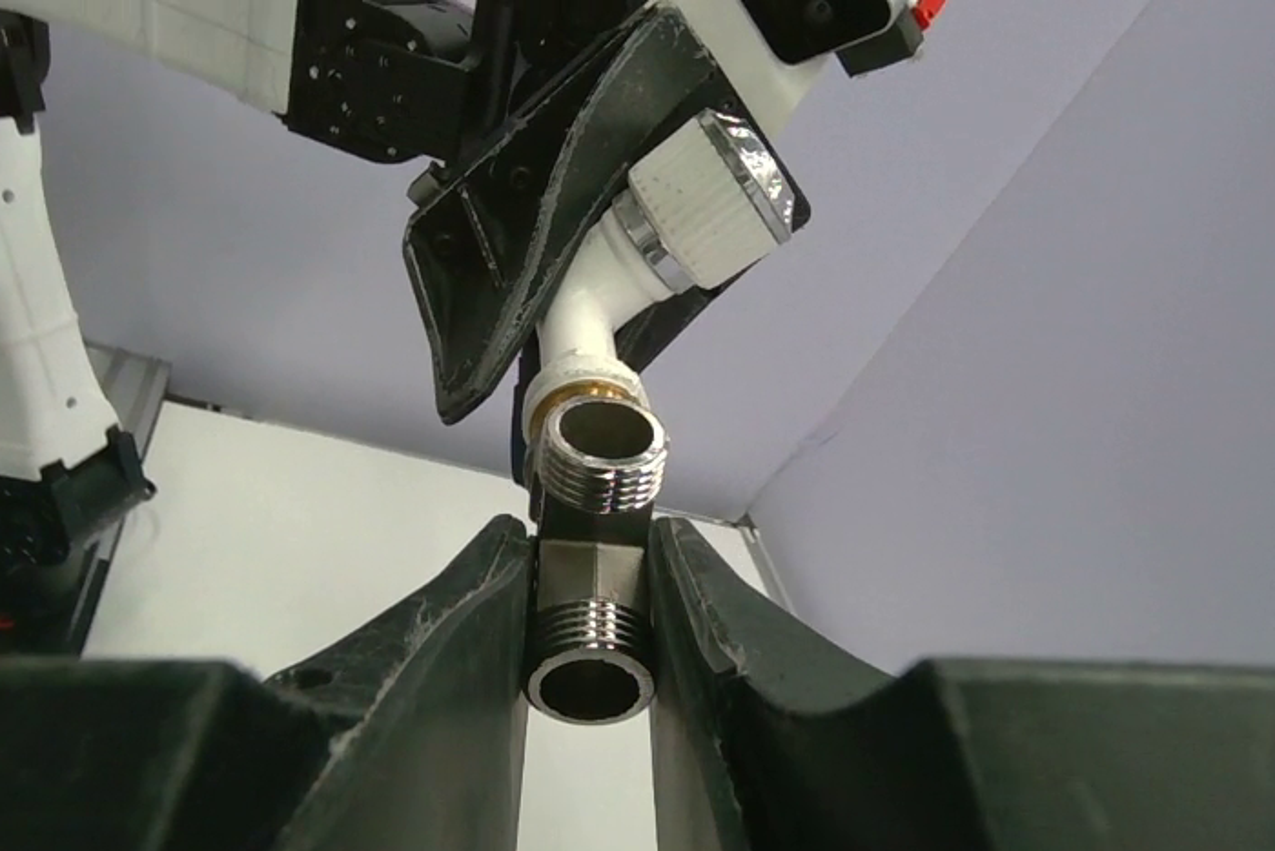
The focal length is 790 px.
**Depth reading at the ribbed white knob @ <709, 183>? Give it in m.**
0.180

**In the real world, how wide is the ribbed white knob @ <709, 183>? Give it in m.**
0.032

